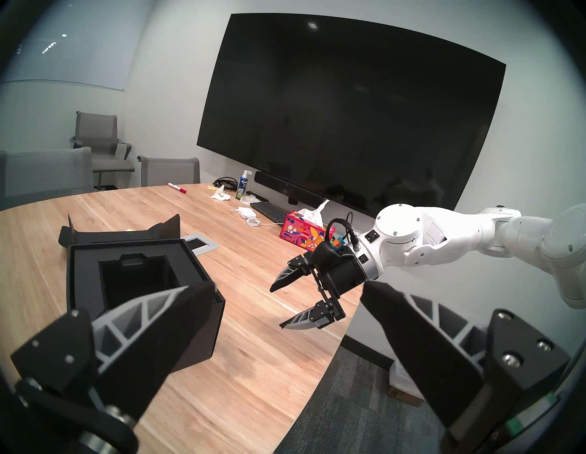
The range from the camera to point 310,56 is 112.8 cm.
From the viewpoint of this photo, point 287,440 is 86.5 cm away.
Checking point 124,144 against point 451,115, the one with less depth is point 451,115.
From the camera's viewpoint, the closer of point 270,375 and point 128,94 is point 270,375.
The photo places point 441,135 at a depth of 94.2 cm.
